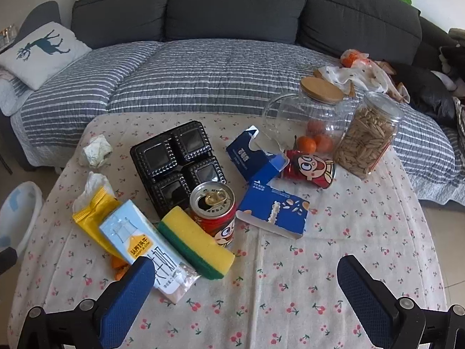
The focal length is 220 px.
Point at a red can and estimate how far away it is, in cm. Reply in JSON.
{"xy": [213, 200], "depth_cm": 23.4}
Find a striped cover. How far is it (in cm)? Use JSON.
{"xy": [185, 75], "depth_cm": 47.5}
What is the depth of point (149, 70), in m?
0.495
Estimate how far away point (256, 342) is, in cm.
21.1
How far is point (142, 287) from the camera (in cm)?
9.2
